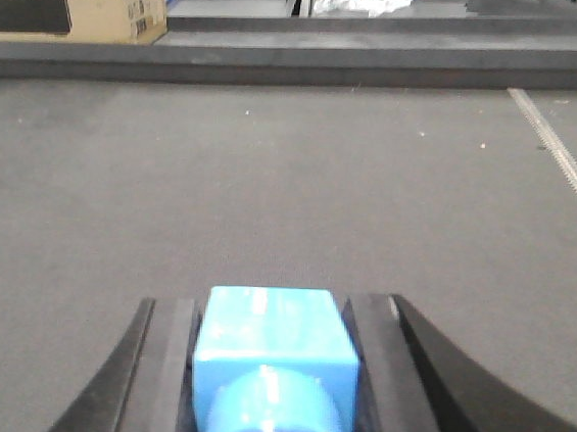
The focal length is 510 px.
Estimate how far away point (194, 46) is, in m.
0.951
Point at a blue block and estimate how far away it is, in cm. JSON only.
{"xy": [280, 333], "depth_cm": 9.6}
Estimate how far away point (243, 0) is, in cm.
170.7
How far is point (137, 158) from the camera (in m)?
0.792
